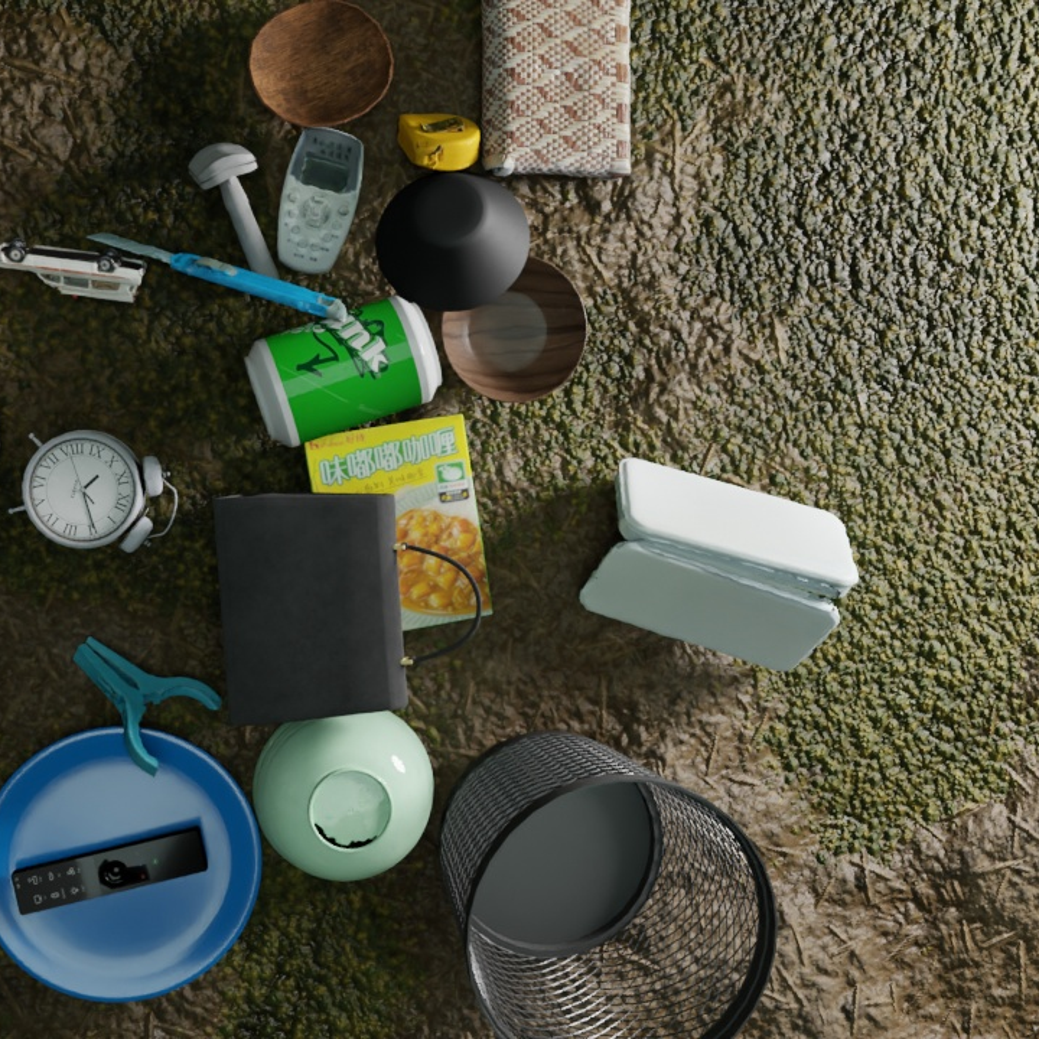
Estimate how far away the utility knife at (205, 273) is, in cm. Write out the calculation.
Opposite edges: (94, 234), (344, 312)
Real span parallel to the image plane ~ 20.3 cm
Span in pixels = sqrt((344 - 94)**2 + (312 - 234)**2) = 262 px
Focal length ~ 1320 px
Depth = focal length * real span / span in pixels = 1320 * 20.3 / 262 = 102.3 cm
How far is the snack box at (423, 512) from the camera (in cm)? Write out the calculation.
Opposite edges: (383, 424), (415, 629)
Real span parallel to the image plane ~ 16.9 cm
Span in pixels = sqrt((415 - 383)**2 + (629 - 424)**2) = 207 px
Depth = focal length * real span / span in pixels = 1320 * 16.9 / 207 = 107.8 cm
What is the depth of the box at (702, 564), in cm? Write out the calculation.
Opposite edges: (616, 506), (858, 580)
Real span parallel to the image plane ~ 21.2 cm
Span in pixels = sqrt((858 - 616)**2 + (580 - 506)**2) = 253 px
Depth = focal length * real span / span in pixels = 1320 * 21.2 / 253 = 110.6 cm
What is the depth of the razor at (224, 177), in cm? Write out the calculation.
Opposite edges: (198, 151), (278, 276)
Real span parallel to the image plane ~ 11.6 cm
Span in pixels = sqrt((278 - 198)**2 + (276 - 151)**2) = 148 px
Depth = focal length * real span / span in pixels = 1320 * 11.6 / 148 = 103.5 cm
